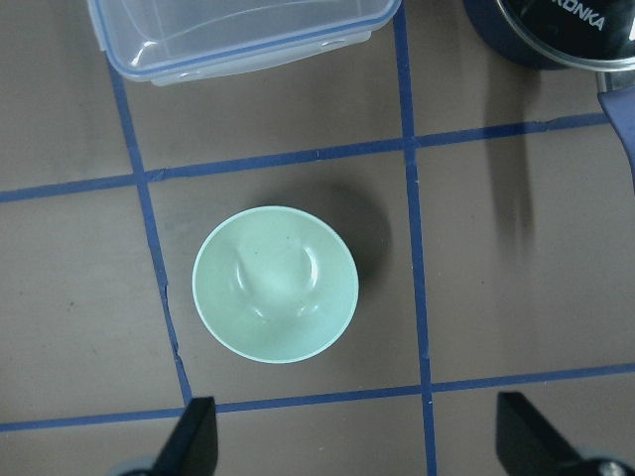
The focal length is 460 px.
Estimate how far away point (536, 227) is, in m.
0.409
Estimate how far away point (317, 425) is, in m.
0.472
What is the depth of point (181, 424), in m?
0.125
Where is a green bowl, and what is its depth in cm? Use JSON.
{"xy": [276, 285], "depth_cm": 42.9}
